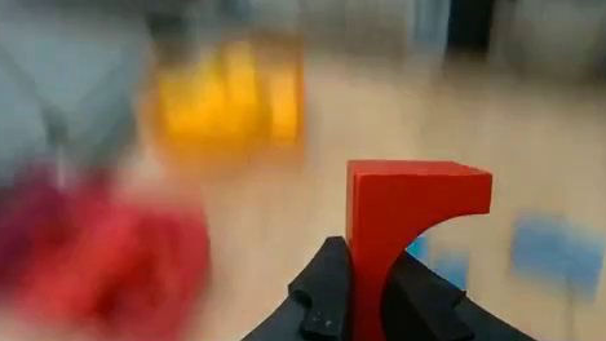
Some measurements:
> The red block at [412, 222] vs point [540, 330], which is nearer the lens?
red block at [412, 222]
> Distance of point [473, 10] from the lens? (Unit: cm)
55.0
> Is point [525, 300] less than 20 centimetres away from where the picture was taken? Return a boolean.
False
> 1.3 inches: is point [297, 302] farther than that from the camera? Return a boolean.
True
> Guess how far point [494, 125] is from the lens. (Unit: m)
0.519
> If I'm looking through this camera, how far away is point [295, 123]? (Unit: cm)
48.6
